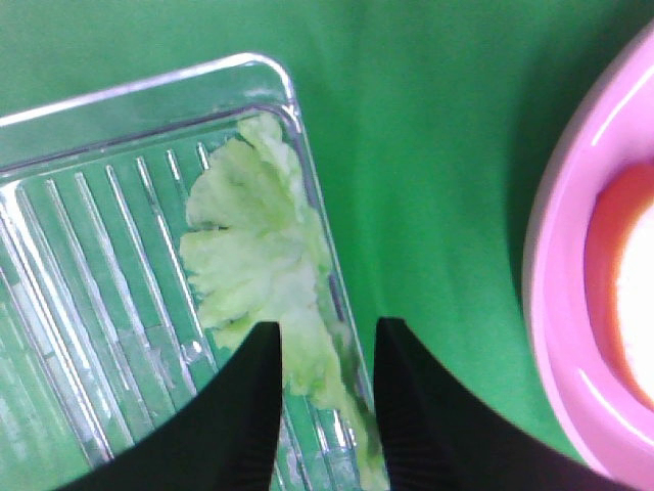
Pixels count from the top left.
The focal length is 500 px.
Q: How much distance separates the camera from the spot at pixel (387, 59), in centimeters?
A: Roughly 16.5 cm.
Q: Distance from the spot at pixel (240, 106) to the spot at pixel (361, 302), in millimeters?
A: Roughly 83 mm.
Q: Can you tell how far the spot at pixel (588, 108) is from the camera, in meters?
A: Roughly 0.141 m.
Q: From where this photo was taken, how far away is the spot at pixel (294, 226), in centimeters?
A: Roughly 17.5 cm.
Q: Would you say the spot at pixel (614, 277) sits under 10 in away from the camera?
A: Yes.
